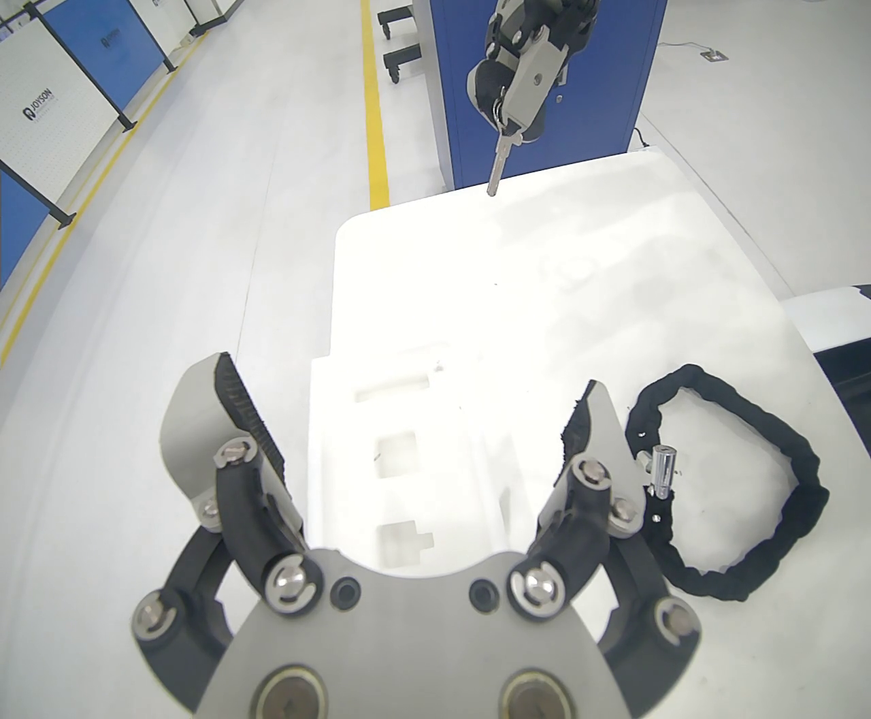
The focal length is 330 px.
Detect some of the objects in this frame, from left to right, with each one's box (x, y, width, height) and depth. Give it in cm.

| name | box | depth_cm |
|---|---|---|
| white foam tray | [306, 345, 229, 231] | 35.6 |
| blue partition panel | [430, 0, 236, 189] | 98.6 |

